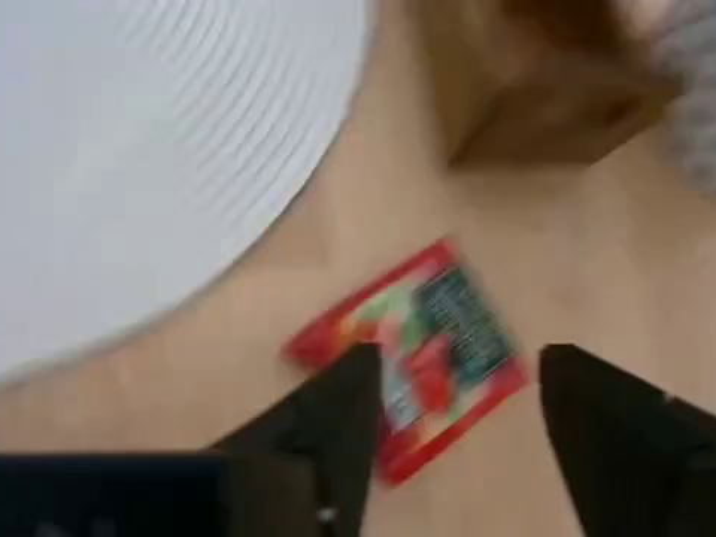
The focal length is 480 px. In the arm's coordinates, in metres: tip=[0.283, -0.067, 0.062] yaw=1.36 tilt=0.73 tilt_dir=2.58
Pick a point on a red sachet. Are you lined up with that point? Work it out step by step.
Red sachet: at (419, 358)
Spot straight below the gripper: (393, 378)
Error right in the picture ≈ 0.010 m
Error up in the picture ≈ 0.008 m
Picture right, in the arm's axes = (cos(yaw), sin(yaw)) = (cos(1.36), sin(1.36)) = (0.209, 0.978)
Picture up, in the arm's axes = (-sin(yaw), cos(yaw)) = (-0.978, 0.209)
Move = error right × picture right + error up × picture up = 0.010 × (0.209, 0.978) + 0.008 × (-0.978, 0.209) = (-0.006, 0.011) m
Target = tip + move = (0.283, -0.067) + (-0.006, 0.011) = (0.277, -0.056) m
Distance to move = √((-0.006)² + 0.011²) = 0.013 m
Lined up (within 0.02 m)? 0.013 < 0.02, so yes
